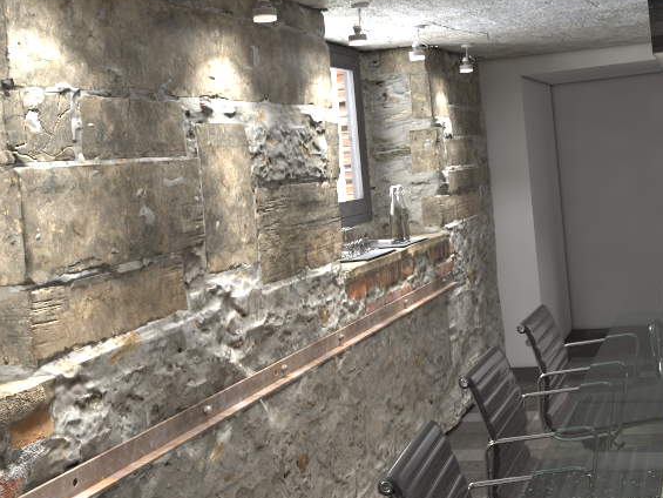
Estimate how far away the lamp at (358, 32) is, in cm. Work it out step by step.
Opposite edges: (359, 2), (357, 46)
True size: about 18.2 cm
Apparent size = sqrt((359 - 357)^2 + (46 - 2)^2) = 44 px
Focal length: about 1040 px
Depth = focal length * true size / apparent size = 1040 * 18.2 / 44 = 430.2 cm
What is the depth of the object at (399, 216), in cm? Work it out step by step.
Opposite edges: (398, 184), (401, 241)
True size: about 29.0 cm
Apparent size = sqrt((401 - 398)^2 + (241 - 184)^2) = 57 px
Depth = focal length * true size / apparent size = 1040 * 29.0 / 57 = 529.1 cm
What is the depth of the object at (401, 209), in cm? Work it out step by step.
Opposite edges: (397, 185), (402, 241)
True size: about 29.1 cm
Apparent size = sqrt((402 - 397)^2 + (241 - 185)^2) = 56 px
Depth = focal length * true size / apparent size = 1040 * 29.1 / 56 = 540.4 cm
